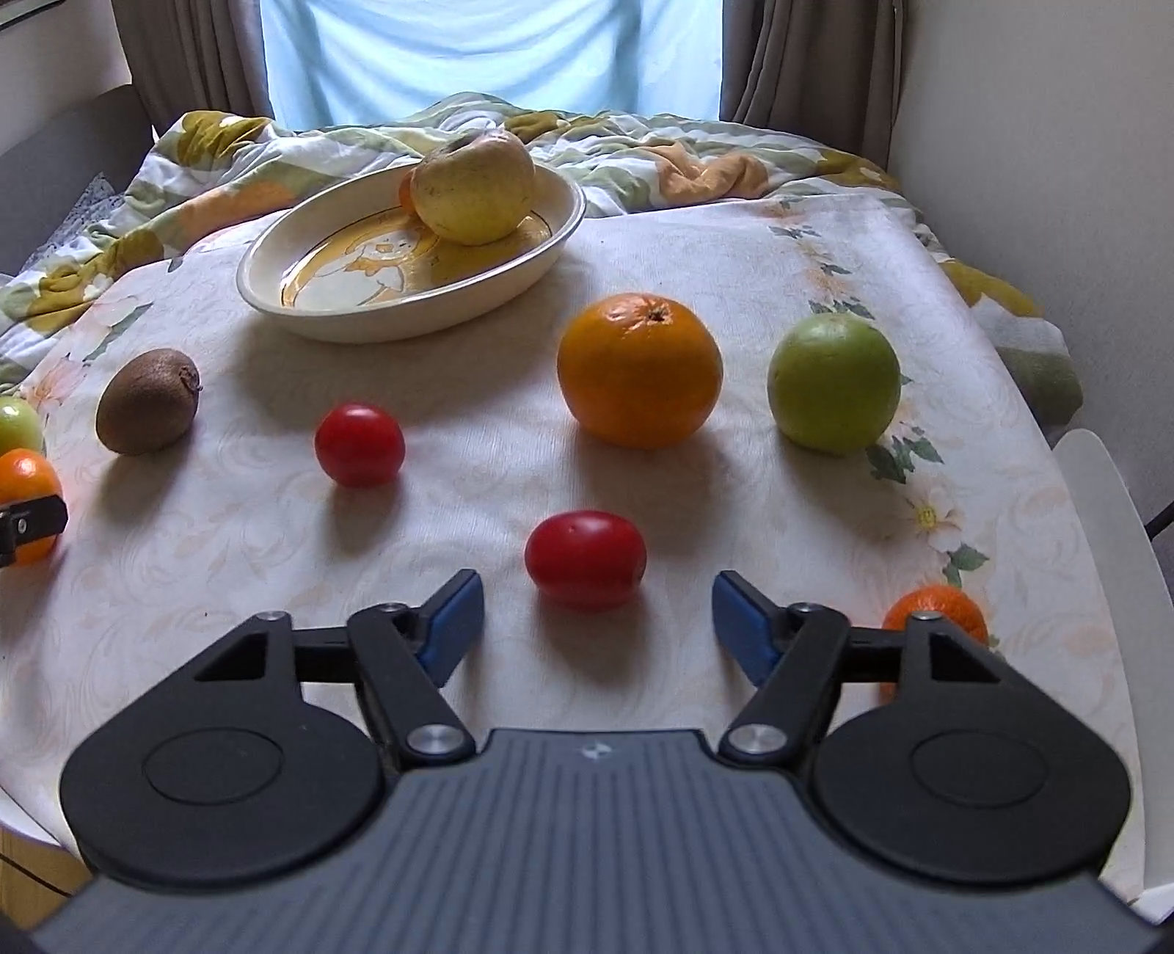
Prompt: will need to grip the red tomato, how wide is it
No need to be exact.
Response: 0.03 m

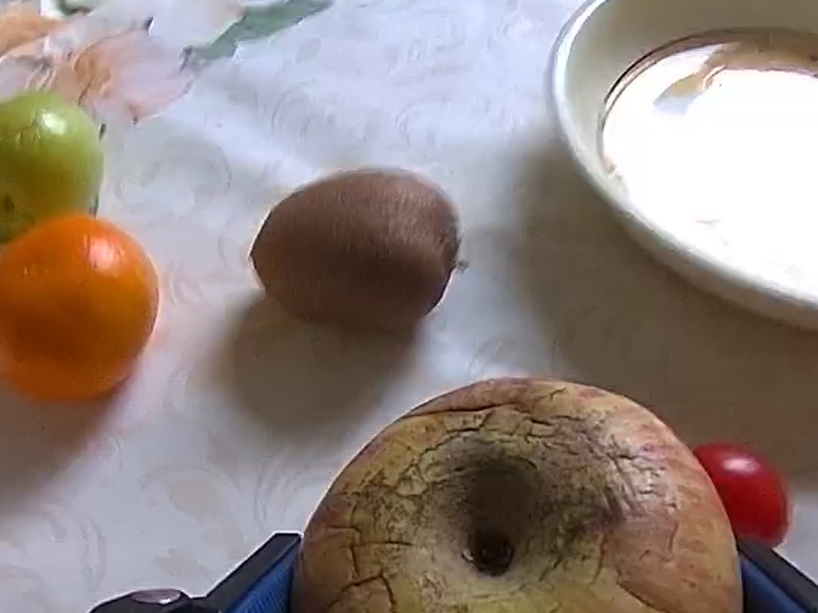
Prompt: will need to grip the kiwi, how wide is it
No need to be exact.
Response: 0.06 m

